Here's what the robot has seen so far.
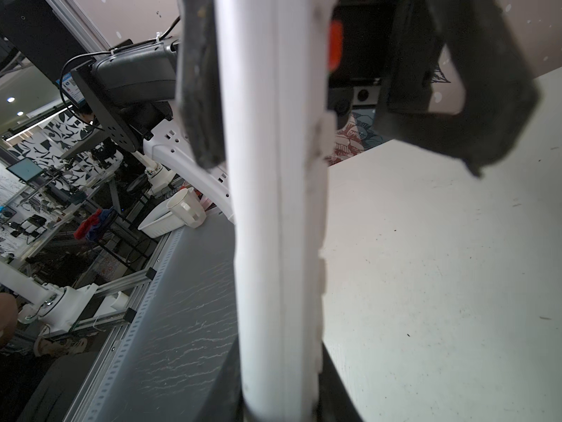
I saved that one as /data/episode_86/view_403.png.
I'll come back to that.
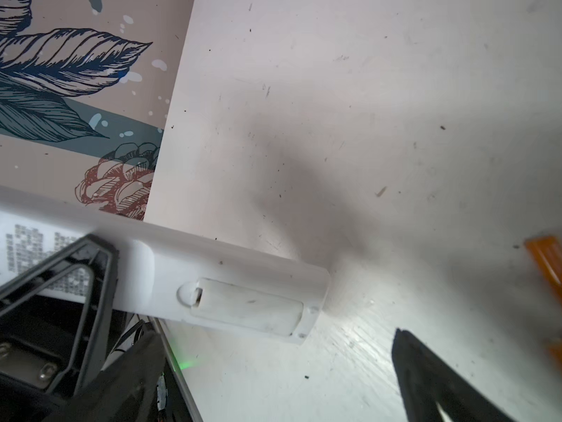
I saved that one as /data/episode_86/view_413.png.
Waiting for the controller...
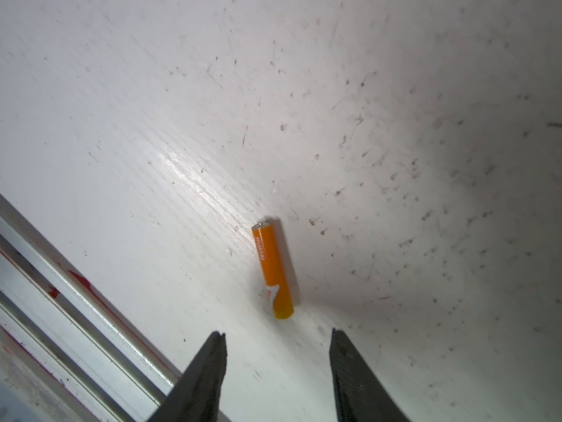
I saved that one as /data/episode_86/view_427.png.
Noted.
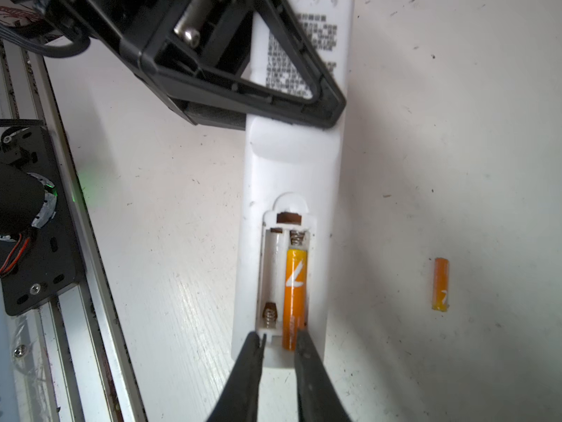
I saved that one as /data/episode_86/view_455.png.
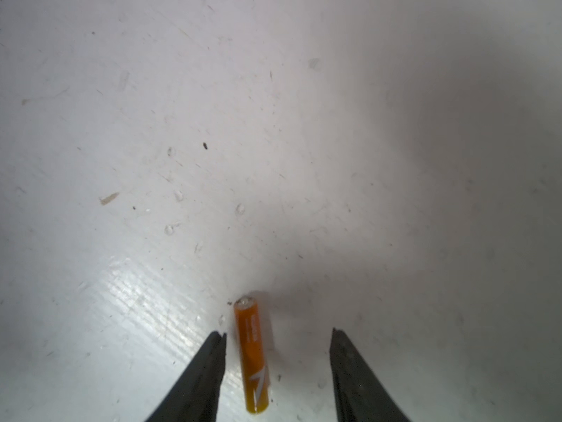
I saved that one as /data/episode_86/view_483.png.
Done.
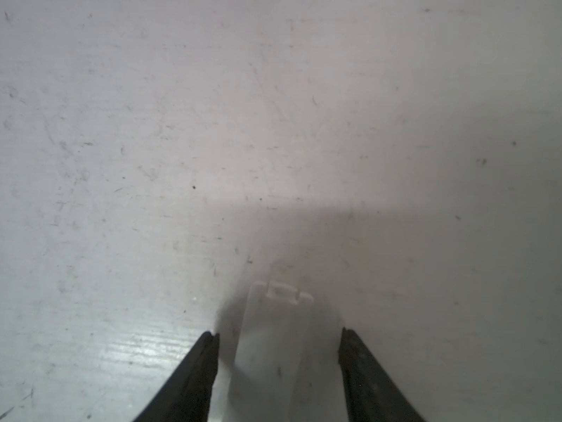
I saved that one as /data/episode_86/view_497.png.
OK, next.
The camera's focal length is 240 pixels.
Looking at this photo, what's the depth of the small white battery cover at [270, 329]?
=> 9.9 cm
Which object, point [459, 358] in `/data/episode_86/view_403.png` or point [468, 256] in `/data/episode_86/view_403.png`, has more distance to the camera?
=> point [468, 256] in `/data/episode_86/view_403.png`
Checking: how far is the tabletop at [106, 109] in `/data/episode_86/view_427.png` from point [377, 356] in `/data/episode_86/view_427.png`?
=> 17.5 cm
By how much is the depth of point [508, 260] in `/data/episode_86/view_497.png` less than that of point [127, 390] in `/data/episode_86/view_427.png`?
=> 4.7 cm
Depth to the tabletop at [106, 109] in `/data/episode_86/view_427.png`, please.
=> 11.2 cm
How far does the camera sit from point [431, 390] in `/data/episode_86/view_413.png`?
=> 7.4 cm
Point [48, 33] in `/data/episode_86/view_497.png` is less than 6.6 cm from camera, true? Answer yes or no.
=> no
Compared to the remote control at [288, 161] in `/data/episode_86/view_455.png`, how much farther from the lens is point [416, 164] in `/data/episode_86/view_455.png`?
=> 14.4 cm
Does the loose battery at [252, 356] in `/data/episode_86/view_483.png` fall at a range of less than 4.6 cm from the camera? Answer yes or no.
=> no
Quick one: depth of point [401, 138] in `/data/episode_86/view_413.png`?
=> 15.0 cm
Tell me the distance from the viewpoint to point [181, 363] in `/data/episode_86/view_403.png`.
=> 46.3 cm
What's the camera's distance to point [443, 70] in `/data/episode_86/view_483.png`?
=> 11.3 cm
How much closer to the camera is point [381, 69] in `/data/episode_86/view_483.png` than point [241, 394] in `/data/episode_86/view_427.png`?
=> 2.3 cm
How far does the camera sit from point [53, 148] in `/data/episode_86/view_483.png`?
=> 9.8 cm
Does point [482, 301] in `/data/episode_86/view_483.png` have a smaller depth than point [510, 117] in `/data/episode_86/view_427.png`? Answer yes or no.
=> no
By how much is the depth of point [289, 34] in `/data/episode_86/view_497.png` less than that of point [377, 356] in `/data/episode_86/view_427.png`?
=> 2.0 cm
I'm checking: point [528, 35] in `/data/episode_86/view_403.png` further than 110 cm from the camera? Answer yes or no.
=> no
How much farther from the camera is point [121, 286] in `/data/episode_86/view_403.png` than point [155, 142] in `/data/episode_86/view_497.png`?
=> 67.7 cm
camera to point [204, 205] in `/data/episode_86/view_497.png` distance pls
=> 9.9 cm
